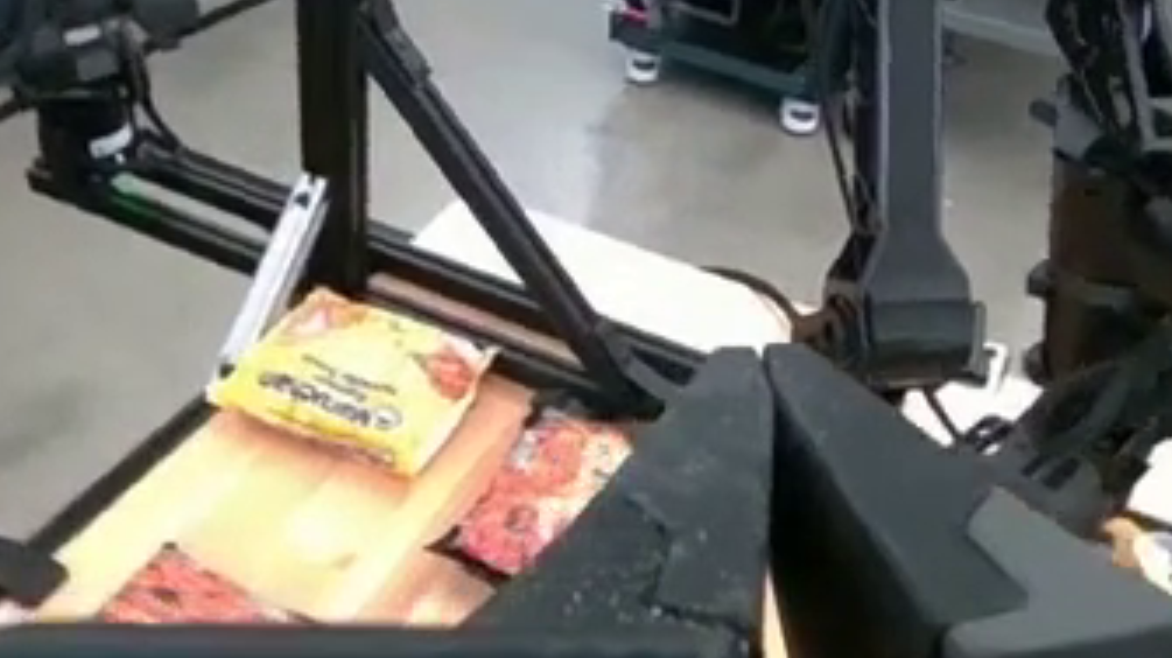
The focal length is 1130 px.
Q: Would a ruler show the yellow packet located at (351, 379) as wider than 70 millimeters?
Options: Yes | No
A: Yes
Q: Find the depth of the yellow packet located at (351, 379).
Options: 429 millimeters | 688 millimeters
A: 688 millimeters
